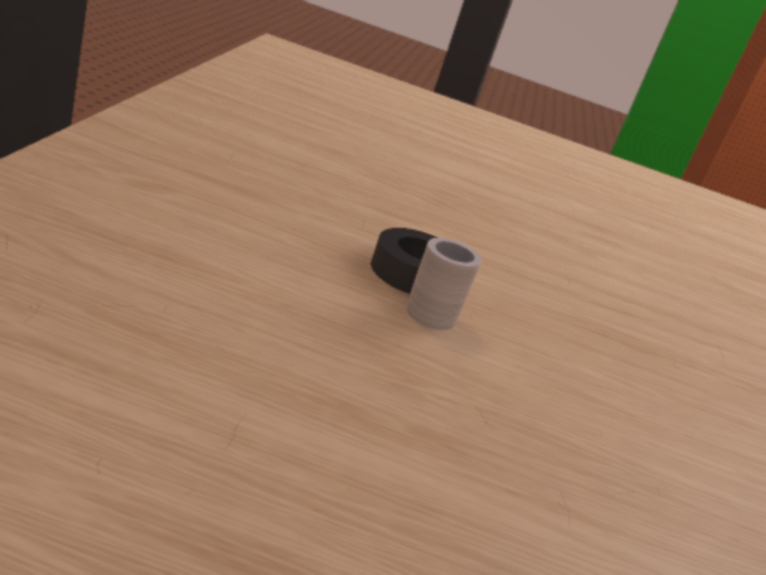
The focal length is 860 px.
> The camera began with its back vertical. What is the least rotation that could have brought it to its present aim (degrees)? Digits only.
27
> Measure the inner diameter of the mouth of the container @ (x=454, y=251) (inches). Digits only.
1
